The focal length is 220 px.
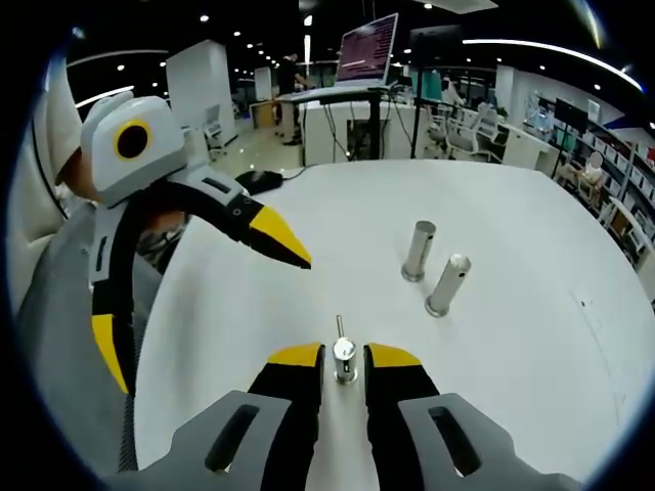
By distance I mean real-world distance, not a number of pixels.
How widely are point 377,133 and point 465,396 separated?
793 millimetres

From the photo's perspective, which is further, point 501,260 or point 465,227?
point 465,227

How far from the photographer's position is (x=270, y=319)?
7.50 inches

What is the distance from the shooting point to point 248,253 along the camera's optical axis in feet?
0.849

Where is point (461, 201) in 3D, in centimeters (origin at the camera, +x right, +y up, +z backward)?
(22.2, 8.9, -34.1)

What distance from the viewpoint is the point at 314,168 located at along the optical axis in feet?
1.480

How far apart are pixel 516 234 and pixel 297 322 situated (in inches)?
13.95

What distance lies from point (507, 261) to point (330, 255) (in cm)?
24.0

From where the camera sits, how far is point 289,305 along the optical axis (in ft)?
0.663

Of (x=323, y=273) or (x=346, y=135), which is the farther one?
(x=346, y=135)

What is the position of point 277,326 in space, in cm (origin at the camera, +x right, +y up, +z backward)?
(-5.5, -7.0, -18.5)

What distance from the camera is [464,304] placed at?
7.53 inches

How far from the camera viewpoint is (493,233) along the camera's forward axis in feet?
0.890

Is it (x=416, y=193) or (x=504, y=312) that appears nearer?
(x=504, y=312)

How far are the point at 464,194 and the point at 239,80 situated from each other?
5713 millimetres

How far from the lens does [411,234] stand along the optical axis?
0.274m

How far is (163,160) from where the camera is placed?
10.3cm

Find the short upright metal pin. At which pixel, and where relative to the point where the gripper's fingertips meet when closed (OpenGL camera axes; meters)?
[345, 361], offset (0.000, 0.001, 0.019)
